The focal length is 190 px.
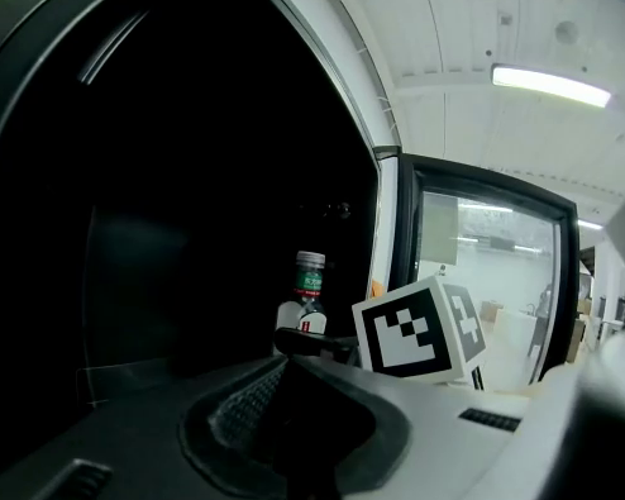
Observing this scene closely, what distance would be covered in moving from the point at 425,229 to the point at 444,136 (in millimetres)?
3053

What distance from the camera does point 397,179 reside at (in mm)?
273

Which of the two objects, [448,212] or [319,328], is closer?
[319,328]

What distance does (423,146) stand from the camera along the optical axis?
103.20 inches

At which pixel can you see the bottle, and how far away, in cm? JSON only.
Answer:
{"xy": [309, 296], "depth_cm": 24.9}

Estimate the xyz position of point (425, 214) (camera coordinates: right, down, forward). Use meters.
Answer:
(0.178, -0.057, 0.283)

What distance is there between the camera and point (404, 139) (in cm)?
232.7

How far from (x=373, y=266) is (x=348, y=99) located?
217mm

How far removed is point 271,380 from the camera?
81 millimetres

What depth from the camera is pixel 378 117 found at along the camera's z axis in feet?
5.656

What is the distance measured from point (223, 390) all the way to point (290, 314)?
193 mm

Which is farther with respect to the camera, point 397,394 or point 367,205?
point 367,205

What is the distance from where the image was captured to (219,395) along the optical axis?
55 millimetres

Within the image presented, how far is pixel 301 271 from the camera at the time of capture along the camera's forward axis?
0.251 meters

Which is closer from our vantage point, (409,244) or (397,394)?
(397,394)

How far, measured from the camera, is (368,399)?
0.194ft

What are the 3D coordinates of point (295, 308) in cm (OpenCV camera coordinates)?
(-2.2, 7.8, 24.8)

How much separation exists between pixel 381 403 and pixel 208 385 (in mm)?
68
